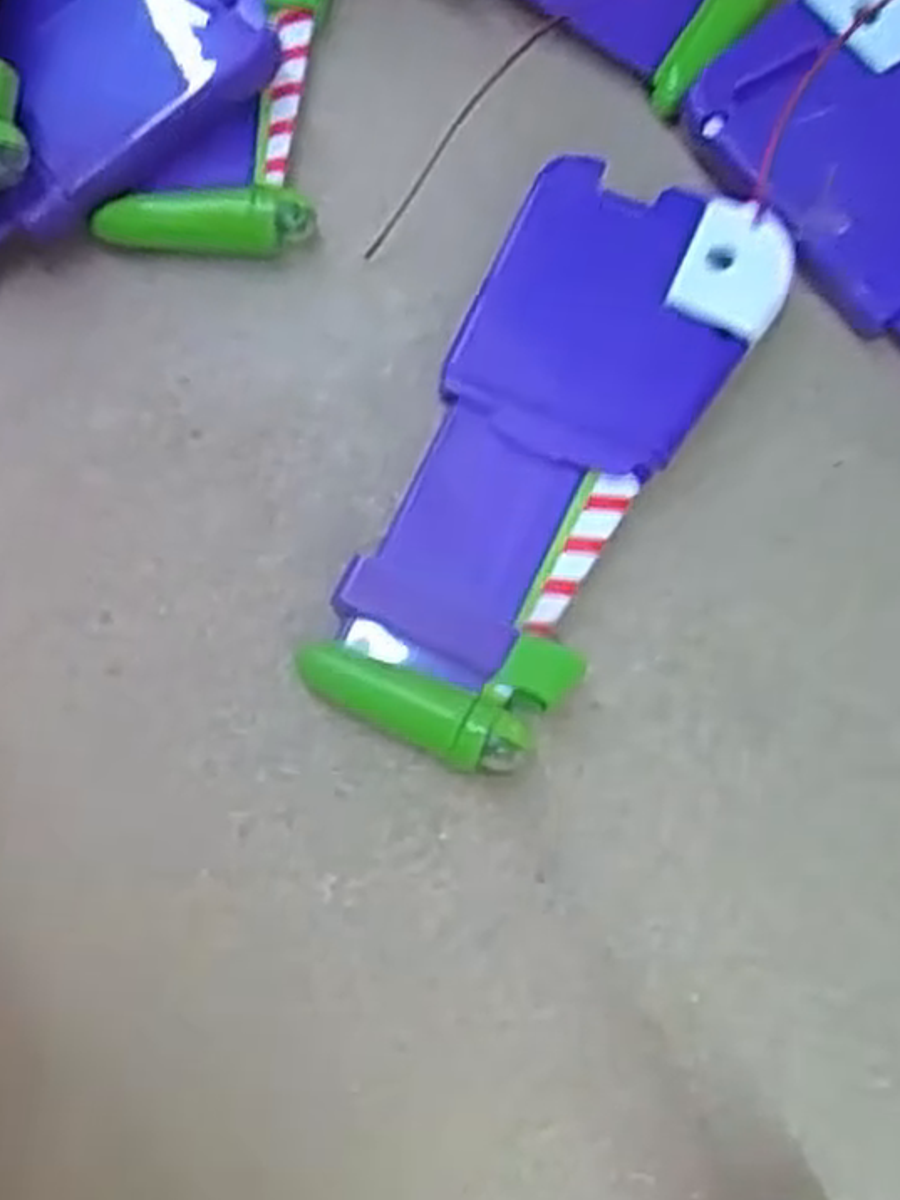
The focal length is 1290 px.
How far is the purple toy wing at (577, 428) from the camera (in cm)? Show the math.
Endpoints: (688, 190), (395, 740)
Physical span: about 11.7 cm
Span in the image = sqrt((688 - 395)^2 + (740 - 190)^2) = 623 px
Distance from the camera = focal length * physical span / span in the image = 1290 * 11.7 / 623 = 24.2 cm
